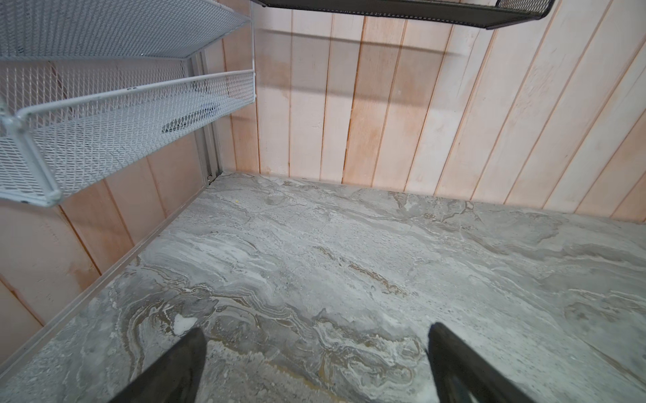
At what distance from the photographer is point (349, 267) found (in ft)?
0.934

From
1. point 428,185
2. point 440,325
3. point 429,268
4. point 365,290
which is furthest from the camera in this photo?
point 428,185

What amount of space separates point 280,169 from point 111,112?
0.348 m

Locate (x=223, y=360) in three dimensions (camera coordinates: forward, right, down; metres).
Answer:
(0.191, -0.078, 0.121)

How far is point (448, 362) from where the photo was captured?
7.9cm

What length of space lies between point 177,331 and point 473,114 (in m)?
0.537

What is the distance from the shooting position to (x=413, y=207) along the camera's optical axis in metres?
0.407

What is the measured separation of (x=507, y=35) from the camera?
0.361 metres

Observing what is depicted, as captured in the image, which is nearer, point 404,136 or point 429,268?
point 429,268

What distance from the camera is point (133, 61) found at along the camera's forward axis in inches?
10.66

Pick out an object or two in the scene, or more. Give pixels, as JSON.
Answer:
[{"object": "white wire rack", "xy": [104, 115]}]

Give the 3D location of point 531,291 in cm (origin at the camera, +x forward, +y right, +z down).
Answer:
(27.5, 26.2, 9.5)

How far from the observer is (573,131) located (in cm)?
41.1

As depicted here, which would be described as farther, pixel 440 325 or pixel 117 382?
pixel 117 382

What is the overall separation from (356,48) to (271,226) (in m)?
0.319

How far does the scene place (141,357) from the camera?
0.620 feet

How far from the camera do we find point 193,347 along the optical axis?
0.276 feet

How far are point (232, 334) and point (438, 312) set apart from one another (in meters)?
0.211
